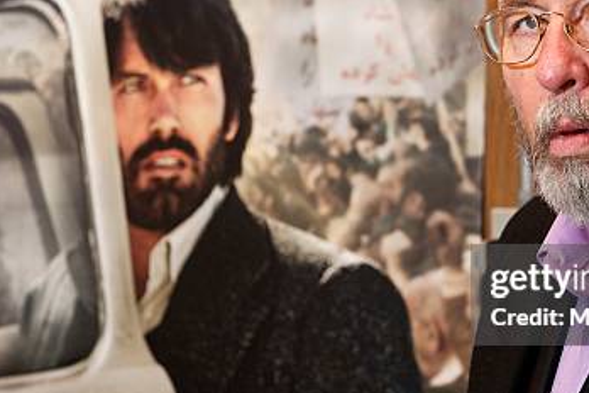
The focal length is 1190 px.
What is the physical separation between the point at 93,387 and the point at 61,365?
63 millimetres

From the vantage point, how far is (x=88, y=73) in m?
1.86

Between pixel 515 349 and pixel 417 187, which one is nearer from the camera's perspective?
pixel 515 349

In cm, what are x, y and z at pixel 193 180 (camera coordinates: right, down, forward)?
(-15, -2, 182)

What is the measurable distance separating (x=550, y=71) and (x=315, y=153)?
79 centimetres

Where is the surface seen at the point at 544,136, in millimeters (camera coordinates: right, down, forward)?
(216, -52, 1018)

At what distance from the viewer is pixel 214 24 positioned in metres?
1.79

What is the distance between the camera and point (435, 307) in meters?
1.70

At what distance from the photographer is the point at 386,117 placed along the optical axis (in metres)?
1.71

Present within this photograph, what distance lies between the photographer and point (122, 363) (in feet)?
6.16

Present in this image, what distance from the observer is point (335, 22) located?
1.73 m

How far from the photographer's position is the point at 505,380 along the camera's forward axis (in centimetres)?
109

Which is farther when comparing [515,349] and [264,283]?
[264,283]

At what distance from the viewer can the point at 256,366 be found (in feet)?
5.91

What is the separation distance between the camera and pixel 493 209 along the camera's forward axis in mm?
1659

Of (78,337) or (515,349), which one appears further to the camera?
(78,337)

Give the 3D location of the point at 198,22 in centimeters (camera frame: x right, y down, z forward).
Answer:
(-14, -26, 180)

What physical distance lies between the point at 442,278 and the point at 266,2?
1.58 ft

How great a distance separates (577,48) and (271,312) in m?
0.91

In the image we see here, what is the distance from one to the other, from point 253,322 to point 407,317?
244 millimetres

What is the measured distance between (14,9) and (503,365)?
43.6 inches
